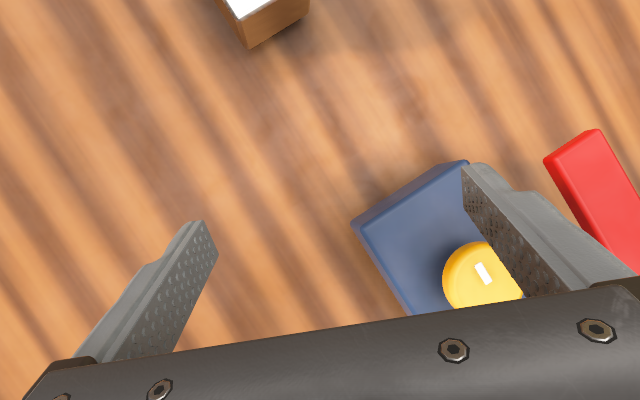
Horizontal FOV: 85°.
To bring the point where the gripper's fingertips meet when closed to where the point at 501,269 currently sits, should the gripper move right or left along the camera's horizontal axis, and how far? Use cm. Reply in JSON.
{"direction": "right", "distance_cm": 10.4}

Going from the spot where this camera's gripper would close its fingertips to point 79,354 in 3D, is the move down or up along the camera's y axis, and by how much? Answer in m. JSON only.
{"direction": "down", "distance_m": 0.036}

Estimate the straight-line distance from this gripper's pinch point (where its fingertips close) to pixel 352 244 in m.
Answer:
0.149

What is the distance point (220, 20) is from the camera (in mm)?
284

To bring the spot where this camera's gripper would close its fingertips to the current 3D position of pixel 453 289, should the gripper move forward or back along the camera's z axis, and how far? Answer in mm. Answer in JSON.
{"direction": "forward", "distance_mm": 56}

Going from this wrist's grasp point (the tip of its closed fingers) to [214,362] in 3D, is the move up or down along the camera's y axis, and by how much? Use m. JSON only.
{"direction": "down", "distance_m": 0.024}

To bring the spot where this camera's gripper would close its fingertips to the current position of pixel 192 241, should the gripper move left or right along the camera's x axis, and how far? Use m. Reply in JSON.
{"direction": "left", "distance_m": 0.056}

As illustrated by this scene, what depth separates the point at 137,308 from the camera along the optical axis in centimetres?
10.8

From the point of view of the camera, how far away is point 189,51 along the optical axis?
0.282 metres

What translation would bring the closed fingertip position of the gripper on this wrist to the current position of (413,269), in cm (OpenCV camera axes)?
(5.9, 4.1, 8.6)

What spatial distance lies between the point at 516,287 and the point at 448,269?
0.136 feet

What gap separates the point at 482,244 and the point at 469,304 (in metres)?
0.036

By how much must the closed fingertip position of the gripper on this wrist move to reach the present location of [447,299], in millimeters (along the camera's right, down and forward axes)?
(75, 56, 66)

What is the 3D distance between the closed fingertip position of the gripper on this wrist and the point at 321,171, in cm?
14.3

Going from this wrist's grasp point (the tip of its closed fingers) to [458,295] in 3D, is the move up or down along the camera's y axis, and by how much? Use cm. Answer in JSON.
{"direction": "down", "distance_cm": 5.1}

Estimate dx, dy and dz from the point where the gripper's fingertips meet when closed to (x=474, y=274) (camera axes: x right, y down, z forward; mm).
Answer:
(87, 38, 56)

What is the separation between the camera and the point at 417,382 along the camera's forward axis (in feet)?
0.170

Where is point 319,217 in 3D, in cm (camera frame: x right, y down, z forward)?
(0.0, 1.5, 29.3)

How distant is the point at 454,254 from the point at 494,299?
3.4cm

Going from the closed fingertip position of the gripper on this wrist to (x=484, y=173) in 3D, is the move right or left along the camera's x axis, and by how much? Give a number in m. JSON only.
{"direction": "right", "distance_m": 0.056}
